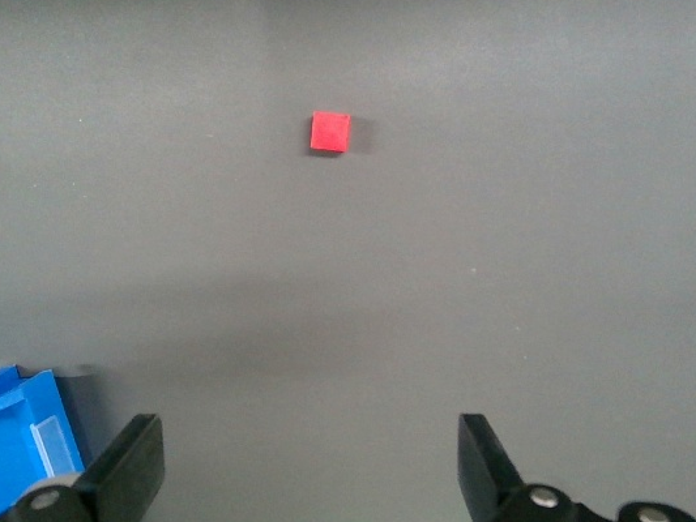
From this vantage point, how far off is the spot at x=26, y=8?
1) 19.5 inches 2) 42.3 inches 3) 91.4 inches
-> 1) 19.5 inches
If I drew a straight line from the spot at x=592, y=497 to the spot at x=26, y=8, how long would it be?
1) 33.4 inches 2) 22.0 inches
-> 1) 33.4 inches
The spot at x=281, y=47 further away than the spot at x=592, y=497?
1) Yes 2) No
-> 2) No
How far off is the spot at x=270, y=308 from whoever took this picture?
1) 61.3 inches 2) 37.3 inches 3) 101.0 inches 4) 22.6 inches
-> 4) 22.6 inches
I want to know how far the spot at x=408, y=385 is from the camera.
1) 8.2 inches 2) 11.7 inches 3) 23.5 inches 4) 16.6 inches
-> 3) 23.5 inches
